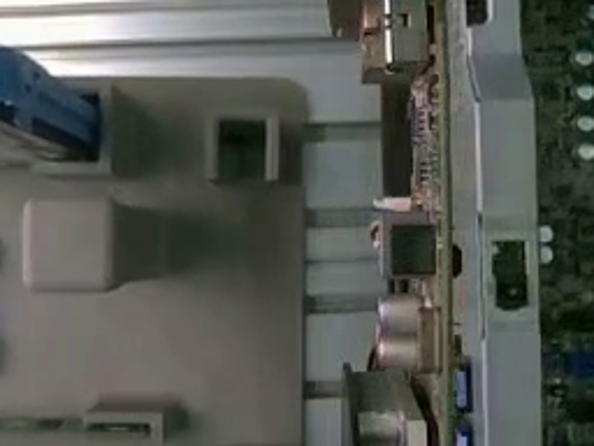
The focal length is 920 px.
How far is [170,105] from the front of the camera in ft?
1.397

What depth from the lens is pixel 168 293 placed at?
424mm

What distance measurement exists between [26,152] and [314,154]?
131 millimetres

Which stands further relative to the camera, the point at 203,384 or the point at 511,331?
the point at 203,384

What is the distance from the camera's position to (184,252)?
0.424 m

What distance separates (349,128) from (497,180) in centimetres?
17.7

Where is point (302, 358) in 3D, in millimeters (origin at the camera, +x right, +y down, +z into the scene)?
(3, 63, 424)

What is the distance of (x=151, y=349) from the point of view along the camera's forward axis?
42.4 centimetres

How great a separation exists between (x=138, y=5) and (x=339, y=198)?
129 mm

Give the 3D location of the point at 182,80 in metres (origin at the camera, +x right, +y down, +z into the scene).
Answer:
(-0.052, -0.065, 0.426)

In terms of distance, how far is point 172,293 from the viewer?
0.424 m

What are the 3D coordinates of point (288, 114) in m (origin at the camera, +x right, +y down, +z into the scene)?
(-0.003, -0.049, 0.425)

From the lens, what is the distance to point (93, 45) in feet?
1.422

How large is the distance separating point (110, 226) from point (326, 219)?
0.160 m

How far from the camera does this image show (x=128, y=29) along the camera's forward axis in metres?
0.433

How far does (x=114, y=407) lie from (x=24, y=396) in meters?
0.045

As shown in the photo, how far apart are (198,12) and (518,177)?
0.730 ft

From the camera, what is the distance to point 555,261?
1.326ft

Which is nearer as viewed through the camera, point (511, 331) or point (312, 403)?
point (511, 331)

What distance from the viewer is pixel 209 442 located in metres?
0.422
